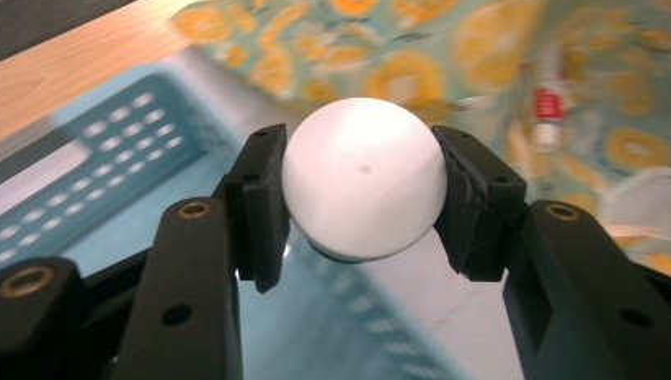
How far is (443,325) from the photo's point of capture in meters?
0.23

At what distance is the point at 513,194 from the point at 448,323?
0.587ft

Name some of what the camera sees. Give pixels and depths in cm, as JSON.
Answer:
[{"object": "small white bottle", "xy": [363, 176], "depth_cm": 9.6}]

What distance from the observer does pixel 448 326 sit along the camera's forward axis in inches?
9.10

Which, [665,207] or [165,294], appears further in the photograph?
[665,207]

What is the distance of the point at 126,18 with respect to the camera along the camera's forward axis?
1.088 ft

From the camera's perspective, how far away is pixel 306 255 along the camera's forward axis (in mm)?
230

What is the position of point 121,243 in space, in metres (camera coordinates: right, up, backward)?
(-0.145, -0.037, -0.238)

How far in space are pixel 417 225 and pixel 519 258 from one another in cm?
2.6

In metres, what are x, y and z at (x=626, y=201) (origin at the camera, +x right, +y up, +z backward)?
(0.224, -0.009, -0.271)

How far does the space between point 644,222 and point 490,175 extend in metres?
0.27

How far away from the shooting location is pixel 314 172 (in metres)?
0.10

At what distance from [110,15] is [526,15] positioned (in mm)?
359

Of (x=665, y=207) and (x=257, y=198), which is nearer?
(x=257, y=198)

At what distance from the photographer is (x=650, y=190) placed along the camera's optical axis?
0.28m

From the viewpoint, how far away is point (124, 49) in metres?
0.32

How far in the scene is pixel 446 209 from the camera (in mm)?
100

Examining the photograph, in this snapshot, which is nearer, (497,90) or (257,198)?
(257,198)
